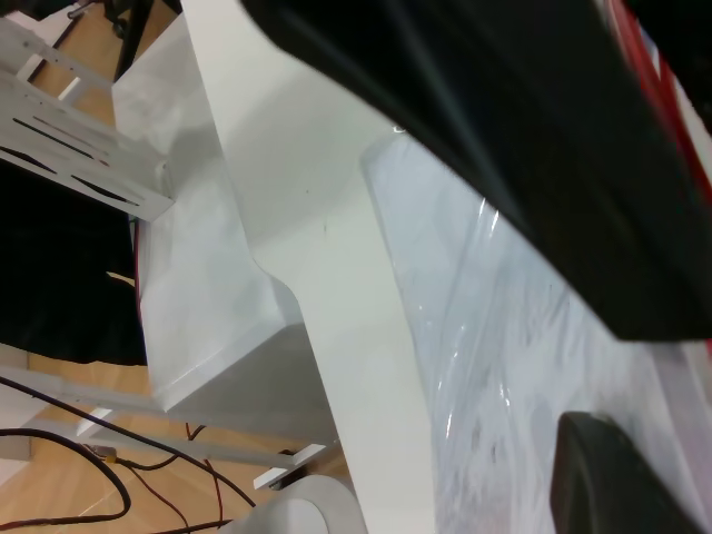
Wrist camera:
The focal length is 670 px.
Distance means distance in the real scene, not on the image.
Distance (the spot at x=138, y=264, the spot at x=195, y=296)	163 millimetres
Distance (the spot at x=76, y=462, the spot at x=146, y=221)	1220 millimetres
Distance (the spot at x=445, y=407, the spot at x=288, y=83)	265 millimetres
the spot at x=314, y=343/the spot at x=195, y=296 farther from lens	the spot at x=195, y=296
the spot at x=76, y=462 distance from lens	1981 millimetres
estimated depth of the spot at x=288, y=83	476 millimetres
